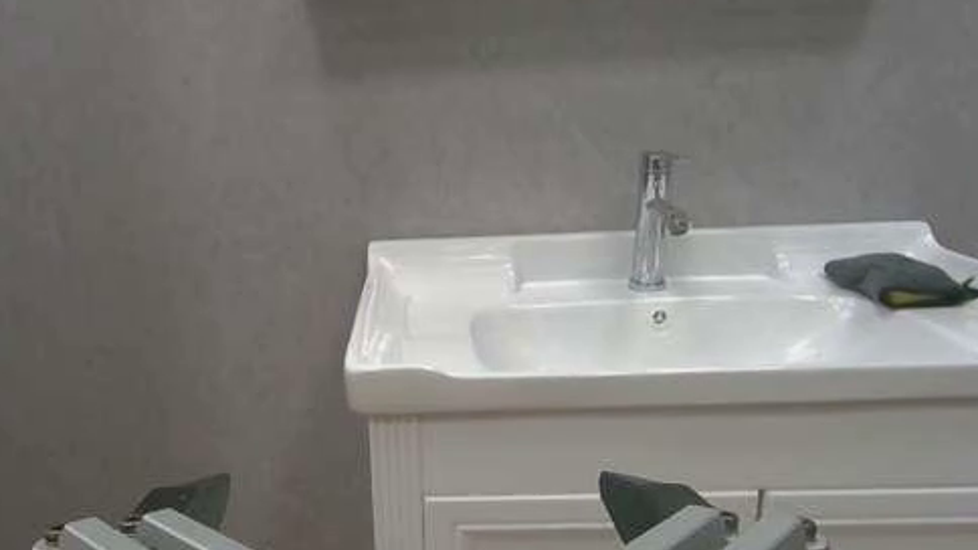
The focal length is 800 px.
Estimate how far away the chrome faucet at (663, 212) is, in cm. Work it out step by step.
True size ~ 18.6 cm
Opposite edges: (656, 290), (669, 155)
Size in the image = sqrt((669 - 656)**2 + (290 - 155)**2) = 136 px
Distance from the camera = focal length * true size / size in the image = 800 * 18.6 / 136 = 109.4 cm
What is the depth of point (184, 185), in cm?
117.8
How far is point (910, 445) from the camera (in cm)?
74.5
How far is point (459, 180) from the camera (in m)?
1.15
